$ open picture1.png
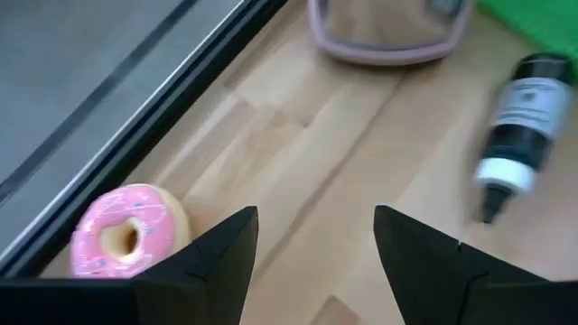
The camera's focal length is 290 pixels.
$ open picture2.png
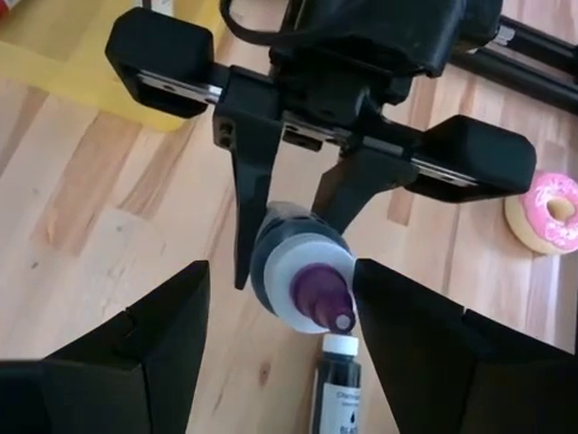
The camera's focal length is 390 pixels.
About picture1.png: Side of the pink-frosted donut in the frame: left.
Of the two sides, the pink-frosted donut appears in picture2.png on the right.
